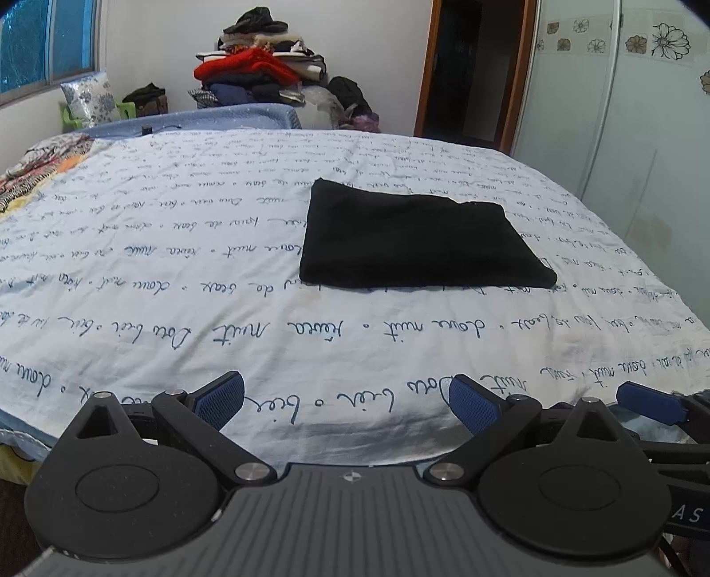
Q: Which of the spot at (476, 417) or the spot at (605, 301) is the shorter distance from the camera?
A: The spot at (476, 417) is closest.
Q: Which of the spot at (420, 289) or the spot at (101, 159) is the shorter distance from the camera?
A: The spot at (420, 289) is closest.
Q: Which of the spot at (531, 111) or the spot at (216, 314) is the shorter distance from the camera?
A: The spot at (216, 314) is closest.
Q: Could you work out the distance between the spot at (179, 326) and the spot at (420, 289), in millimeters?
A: That's roughly 211 mm.
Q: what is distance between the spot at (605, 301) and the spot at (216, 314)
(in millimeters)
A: ~410 mm
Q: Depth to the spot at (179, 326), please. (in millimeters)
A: Around 231 mm.
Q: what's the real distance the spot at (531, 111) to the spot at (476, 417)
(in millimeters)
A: Just about 1701 mm.
